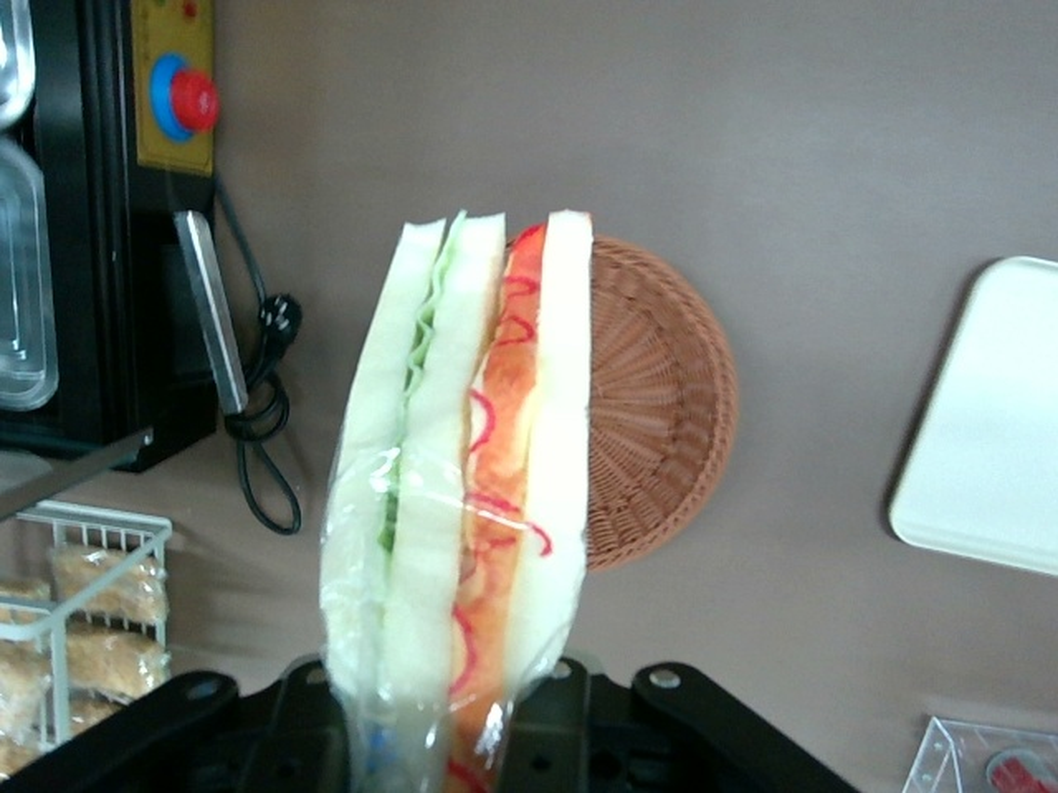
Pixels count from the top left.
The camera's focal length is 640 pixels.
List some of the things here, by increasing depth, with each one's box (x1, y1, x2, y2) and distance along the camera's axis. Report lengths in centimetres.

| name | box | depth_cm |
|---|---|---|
| black machine | [0, 0, 217, 469] | 41.3 |
| red emergency stop button | [170, 68, 220, 132] | 45.4 |
| clear plastic container | [0, 139, 58, 411] | 48.1 |
| black power cord | [215, 175, 303, 535] | 54.6 |
| brown wicker basket | [589, 238, 737, 570] | 55.4 |
| white tray | [889, 258, 1058, 575] | 57.8 |
| packaged bread | [51, 545, 169, 624] | 61.4 |
| packaged bread | [68, 623, 169, 702] | 63.0 |
| white wire basket | [0, 501, 172, 750] | 64.7 |

